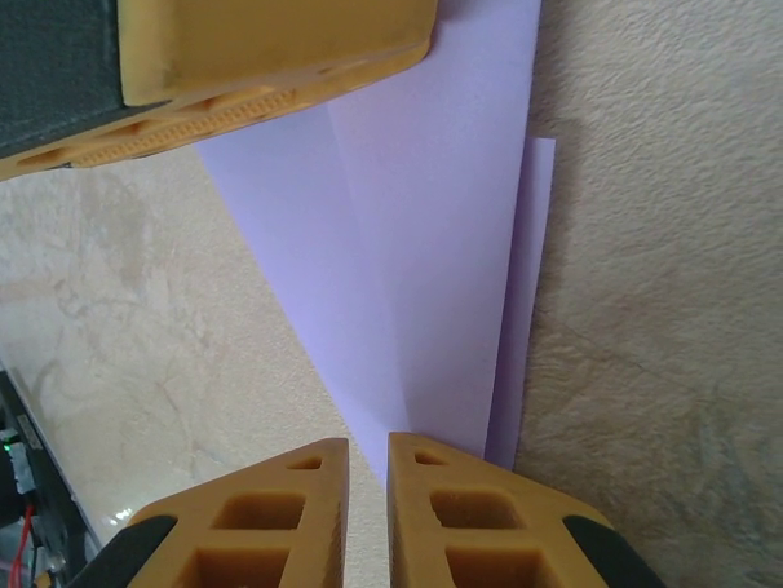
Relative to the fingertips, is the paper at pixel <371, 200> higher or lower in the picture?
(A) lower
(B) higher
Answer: (B) higher
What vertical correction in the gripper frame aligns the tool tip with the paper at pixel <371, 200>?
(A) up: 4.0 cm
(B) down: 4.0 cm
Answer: (A) up: 4.0 cm
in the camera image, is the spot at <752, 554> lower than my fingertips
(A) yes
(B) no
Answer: (A) yes
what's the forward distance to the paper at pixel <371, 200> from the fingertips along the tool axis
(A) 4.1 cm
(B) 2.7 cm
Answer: (B) 2.7 cm
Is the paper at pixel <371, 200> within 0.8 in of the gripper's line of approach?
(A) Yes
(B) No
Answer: (B) No
